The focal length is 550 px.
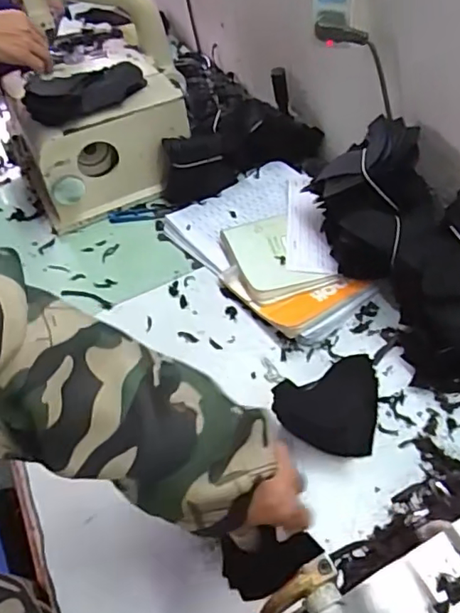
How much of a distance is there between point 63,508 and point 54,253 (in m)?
0.385

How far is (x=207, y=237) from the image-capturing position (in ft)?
2.519

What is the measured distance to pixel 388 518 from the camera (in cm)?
50.4

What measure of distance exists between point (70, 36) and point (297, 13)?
19.85 inches

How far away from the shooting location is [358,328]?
64.2cm

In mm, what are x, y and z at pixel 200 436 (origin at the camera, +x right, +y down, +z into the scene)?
(-19, 87, 378)

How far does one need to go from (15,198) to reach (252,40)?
685 mm

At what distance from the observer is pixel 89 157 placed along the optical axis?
2.672 feet

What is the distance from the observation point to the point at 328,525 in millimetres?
506

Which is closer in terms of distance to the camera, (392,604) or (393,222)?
(392,604)

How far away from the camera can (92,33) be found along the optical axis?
3.092 feet

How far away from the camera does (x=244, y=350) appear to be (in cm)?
64.3

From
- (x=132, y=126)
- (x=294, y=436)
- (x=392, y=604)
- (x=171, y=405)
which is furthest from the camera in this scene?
(x=132, y=126)

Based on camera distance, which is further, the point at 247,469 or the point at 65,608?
the point at 65,608

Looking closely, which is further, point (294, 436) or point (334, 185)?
point (334, 185)

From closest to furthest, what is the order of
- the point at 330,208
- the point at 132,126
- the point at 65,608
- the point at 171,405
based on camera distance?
the point at 171,405 → the point at 65,608 → the point at 330,208 → the point at 132,126

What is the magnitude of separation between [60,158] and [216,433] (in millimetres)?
526

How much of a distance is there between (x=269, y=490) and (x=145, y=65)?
688 mm

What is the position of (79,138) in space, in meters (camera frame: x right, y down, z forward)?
(-0.203, -0.231, 0.744)

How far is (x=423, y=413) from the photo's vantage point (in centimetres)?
56.4

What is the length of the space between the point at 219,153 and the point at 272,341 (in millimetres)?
317

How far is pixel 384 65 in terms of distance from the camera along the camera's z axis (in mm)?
619

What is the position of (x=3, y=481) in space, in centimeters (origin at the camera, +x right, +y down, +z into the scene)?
(-57.4, 44.1, 147.9)
